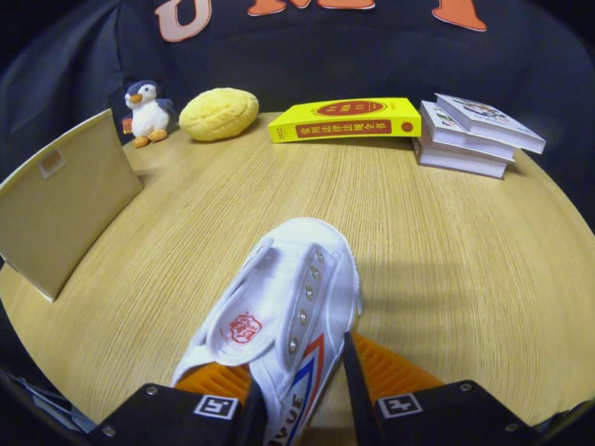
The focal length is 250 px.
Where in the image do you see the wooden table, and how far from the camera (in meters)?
(460, 271), 0.188 meters

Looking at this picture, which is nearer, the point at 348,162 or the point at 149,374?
the point at 149,374

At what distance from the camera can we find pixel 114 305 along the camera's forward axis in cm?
19.6

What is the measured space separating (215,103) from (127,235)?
32.2cm

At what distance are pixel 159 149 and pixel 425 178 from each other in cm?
56.7

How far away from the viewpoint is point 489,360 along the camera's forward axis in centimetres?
11.9

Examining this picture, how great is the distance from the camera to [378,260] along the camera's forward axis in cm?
21.3

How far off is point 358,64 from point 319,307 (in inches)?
26.59

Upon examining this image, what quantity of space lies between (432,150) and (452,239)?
184mm

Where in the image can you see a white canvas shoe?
[277,309]

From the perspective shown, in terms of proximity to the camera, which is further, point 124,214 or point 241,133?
point 241,133

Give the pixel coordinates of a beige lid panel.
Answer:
(59, 199)

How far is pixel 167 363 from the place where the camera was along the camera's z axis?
15.1 cm

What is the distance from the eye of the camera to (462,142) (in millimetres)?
305

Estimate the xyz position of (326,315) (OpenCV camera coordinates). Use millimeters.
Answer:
(17, 62, 138)

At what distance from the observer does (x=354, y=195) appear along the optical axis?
0.947 feet

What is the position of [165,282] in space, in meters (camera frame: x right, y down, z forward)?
(-0.132, 0.065, 0.217)

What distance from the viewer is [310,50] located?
0.53 m

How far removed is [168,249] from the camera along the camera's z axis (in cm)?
25.4

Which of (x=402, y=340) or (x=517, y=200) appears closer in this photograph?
(x=402, y=340)
